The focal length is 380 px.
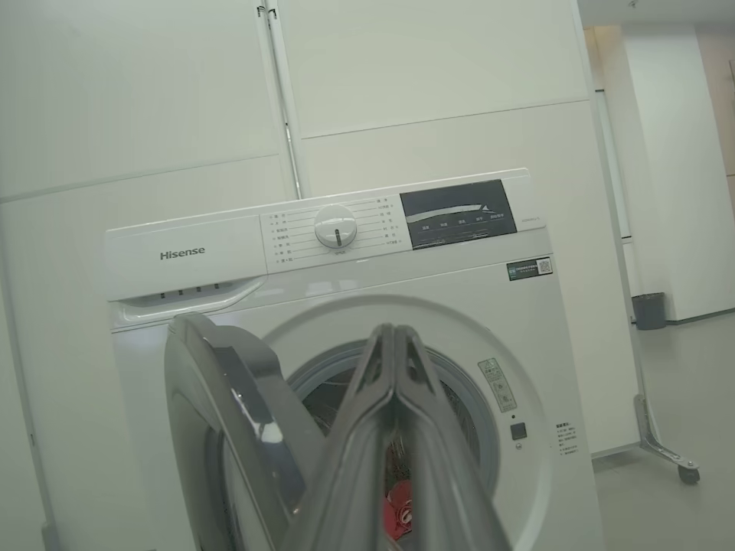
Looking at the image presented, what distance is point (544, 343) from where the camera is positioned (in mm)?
475

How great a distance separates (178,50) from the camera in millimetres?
862

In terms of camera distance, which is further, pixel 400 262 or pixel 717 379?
pixel 717 379

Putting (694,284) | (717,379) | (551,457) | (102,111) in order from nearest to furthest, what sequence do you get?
1. (551,457)
2. (102,111)
3. (717,379)
4. (694,284)

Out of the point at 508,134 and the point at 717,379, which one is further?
the point at 717,379

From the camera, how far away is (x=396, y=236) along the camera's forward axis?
1.518 ft

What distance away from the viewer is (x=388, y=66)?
89.3cm

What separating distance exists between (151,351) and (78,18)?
0.88m

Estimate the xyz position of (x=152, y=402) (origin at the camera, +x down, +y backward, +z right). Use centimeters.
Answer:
(14.7, -43.1, -24.5)

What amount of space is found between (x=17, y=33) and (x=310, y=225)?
0.95 m

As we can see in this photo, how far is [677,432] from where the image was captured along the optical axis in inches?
45.11

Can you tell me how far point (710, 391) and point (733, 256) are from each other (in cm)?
172.5

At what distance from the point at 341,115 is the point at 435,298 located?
601 millimetres

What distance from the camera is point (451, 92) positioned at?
899mm

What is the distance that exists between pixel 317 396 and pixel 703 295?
122.95 inches

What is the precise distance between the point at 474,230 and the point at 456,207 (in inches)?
1.47

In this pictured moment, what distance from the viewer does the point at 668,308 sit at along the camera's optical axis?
98.03 inches

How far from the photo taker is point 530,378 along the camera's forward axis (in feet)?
1.54

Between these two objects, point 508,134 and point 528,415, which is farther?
point 508,134

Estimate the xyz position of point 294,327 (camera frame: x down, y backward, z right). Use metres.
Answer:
(0.061, -0.434, -0.083)

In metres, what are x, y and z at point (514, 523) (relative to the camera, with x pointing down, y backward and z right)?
(0.326, -0.460, 0.192)

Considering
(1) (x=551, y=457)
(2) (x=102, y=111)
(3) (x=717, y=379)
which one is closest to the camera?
(1) (x=551, y=457)

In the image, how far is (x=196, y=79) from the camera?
33.97 inches
